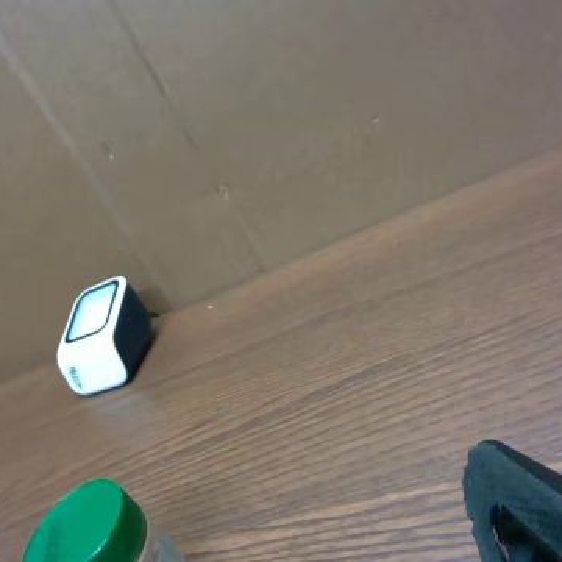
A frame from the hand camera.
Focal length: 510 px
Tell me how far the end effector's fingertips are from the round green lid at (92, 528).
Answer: It measures 21 cm.
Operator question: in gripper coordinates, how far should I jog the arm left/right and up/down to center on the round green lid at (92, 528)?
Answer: Move 7 cm left and 16 cm down.
